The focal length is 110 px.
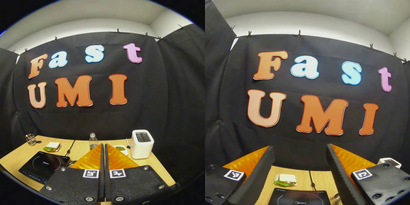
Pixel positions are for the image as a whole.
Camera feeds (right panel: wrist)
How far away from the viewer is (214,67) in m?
0.66

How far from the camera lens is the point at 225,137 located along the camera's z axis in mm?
690

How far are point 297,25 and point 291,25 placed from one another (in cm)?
10.3

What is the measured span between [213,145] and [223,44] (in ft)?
3.58

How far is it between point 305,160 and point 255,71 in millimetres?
944

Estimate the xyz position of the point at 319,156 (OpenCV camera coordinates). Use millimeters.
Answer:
(102, 468, 753)

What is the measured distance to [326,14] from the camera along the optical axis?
1.55 metres

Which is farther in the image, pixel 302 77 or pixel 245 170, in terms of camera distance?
pixel 302 77

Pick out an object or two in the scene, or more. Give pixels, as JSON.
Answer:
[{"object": "black induction cooktop", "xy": [299, 203]}, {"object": "cable", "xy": [312, 184]}]

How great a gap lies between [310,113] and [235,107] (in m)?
0.64

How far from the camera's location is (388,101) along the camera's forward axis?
30.02 inches

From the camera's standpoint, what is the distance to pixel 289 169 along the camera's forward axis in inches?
27.81

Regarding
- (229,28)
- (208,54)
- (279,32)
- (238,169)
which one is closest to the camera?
(238,169)

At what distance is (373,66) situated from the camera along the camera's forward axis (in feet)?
2.72

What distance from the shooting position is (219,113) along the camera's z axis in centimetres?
69.8

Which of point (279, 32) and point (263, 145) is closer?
point (263, 145)

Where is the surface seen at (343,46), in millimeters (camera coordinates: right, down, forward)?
(357, -595, 892)

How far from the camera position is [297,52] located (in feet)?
2.94
